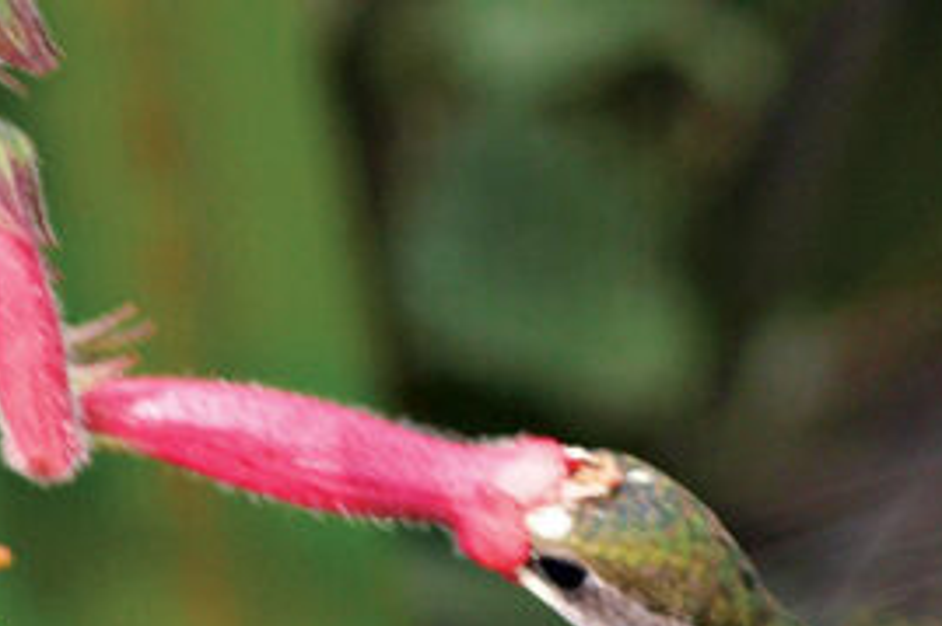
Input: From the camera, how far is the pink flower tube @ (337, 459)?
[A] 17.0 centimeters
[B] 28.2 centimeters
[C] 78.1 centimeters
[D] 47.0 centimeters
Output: B
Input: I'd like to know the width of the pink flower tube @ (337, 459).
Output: 0.6 centimeters
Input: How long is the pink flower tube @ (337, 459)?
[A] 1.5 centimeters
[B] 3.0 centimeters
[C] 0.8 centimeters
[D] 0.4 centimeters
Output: B
